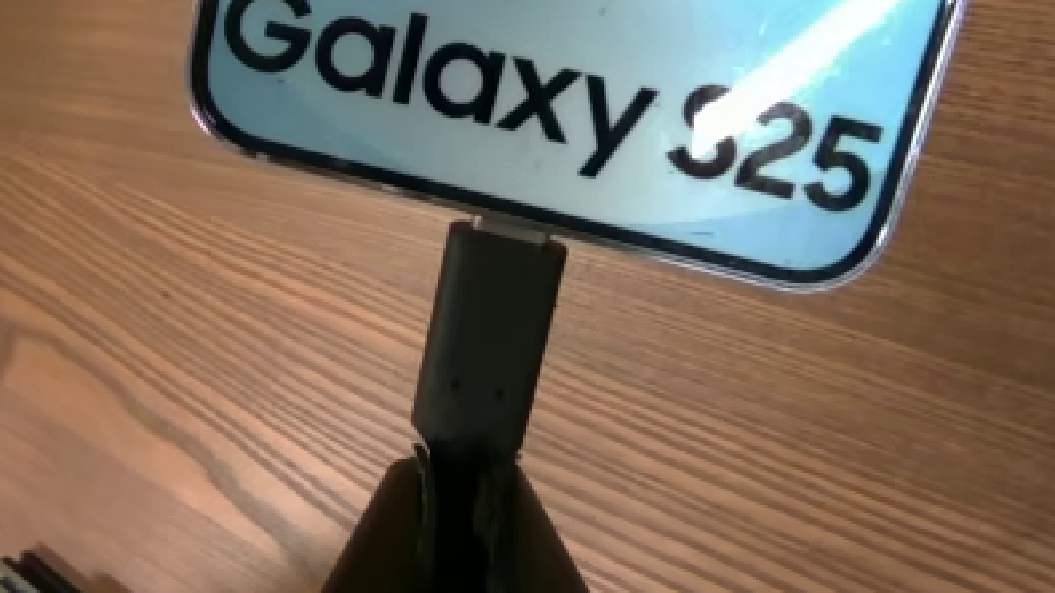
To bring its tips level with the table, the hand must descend 9.7 inches.
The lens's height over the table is 13.0 inches.
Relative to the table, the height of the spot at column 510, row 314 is 9.9 inches.
